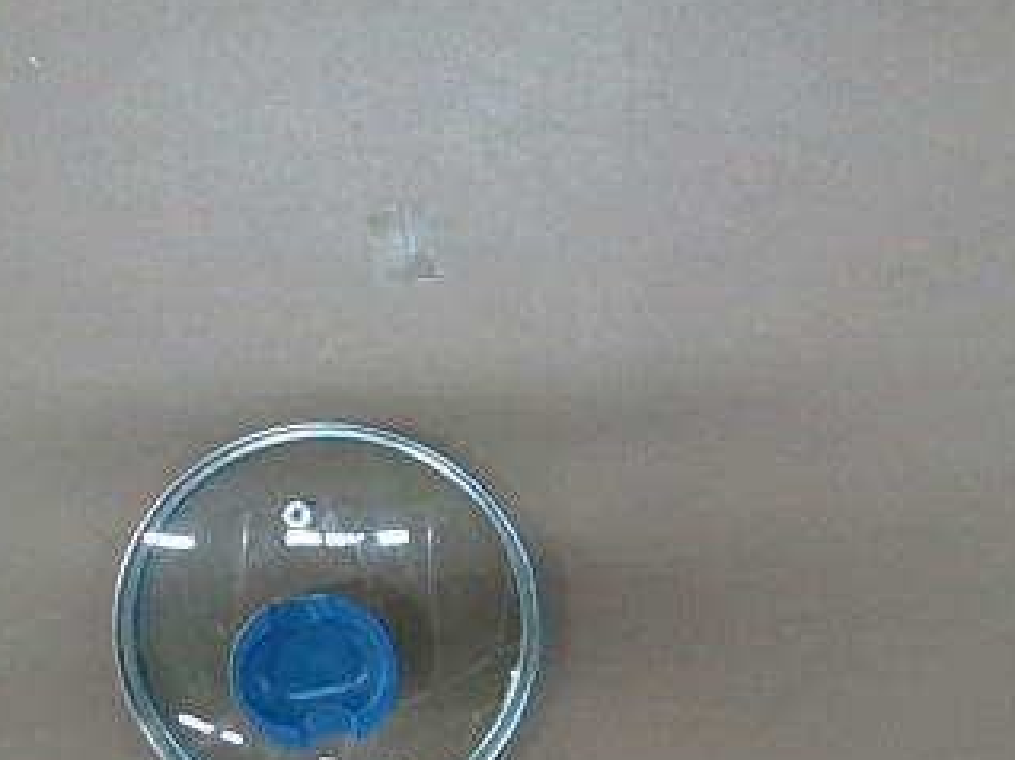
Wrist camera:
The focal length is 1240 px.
(1) Teleop here, how wide is the blue knob at 314,659 so I can set the jaws, in meters? A rough figure will do.
Solution: Approx. 0.06m
(2) What distance separates the lid at 330,595 from the camera, in meters? A rough figure will do.
Solution: Approx. 0.45m
